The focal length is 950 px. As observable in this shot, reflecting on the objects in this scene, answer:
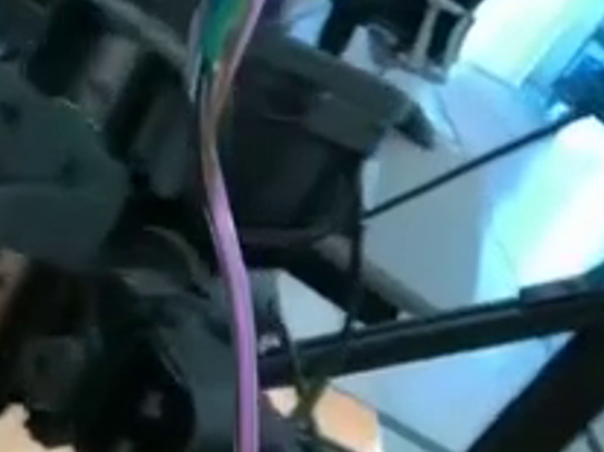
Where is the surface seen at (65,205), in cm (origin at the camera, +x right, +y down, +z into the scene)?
(-5.7, -0.5, 22.5)

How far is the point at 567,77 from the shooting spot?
5193 millimetres

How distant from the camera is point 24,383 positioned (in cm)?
26.4

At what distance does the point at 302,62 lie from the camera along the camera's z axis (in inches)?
12.17

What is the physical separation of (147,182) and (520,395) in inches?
16.20

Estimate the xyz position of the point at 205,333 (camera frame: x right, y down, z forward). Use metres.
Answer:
(-0.028, 0.031, 0.270)

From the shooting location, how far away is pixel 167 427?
25.1 cm

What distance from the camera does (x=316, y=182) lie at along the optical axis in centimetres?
32.7

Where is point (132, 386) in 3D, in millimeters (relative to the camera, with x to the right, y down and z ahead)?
(-48, 45, 260)

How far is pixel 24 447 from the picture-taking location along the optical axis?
1.669 ft

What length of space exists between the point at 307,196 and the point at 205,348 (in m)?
0.081

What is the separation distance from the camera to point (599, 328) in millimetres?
564

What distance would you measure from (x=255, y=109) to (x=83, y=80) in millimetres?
70

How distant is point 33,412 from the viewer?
0.269 meters

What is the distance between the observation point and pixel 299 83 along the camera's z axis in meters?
0.310

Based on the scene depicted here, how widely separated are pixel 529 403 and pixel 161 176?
410 millimetres
